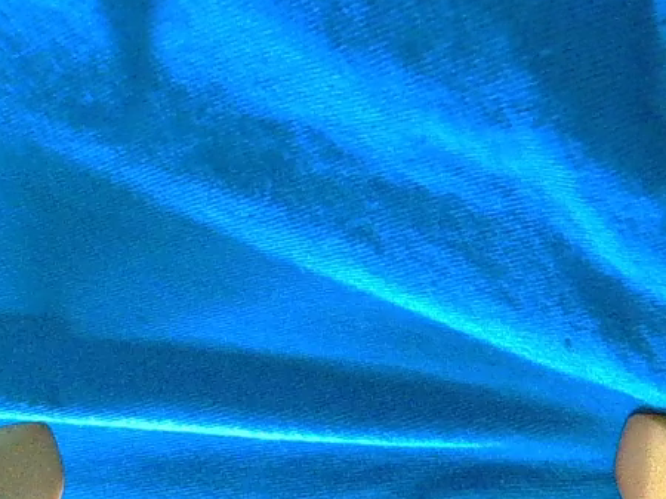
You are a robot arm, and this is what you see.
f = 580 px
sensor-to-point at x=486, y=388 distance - 9.5 centimeters
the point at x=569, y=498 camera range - 10.2 centimeters
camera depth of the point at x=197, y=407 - 10.0 centimeters
